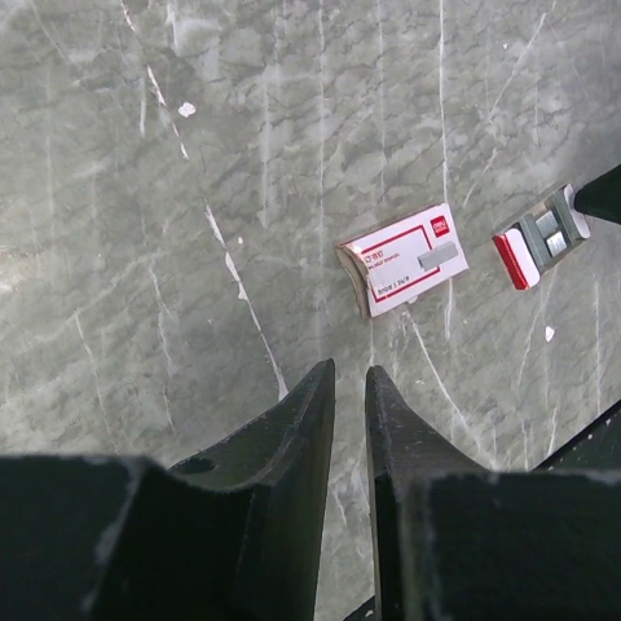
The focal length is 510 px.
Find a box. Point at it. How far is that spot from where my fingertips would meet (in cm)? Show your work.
Where the fingertips would meet: at (349, 374), depth ≈ 14.9 cm
Box: at (392, 264), depth ≈ 25.7 cm
Ahead = object depth - fingertip depth = 25.7 - 14.9 = 10.8 cm
Right of the fingertips ≈ 1.8 cm
Down from the fingertips ≈ -4.3 cm
Straight-line distance = sqrt(ahead^2 + right^2 + down^2) = sqrt(10.8^2 + 1.8^2 + (-4.3)^2) = 11.8 cm
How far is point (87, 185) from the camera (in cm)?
20.3
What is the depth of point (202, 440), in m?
0.223
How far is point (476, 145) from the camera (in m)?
0.299
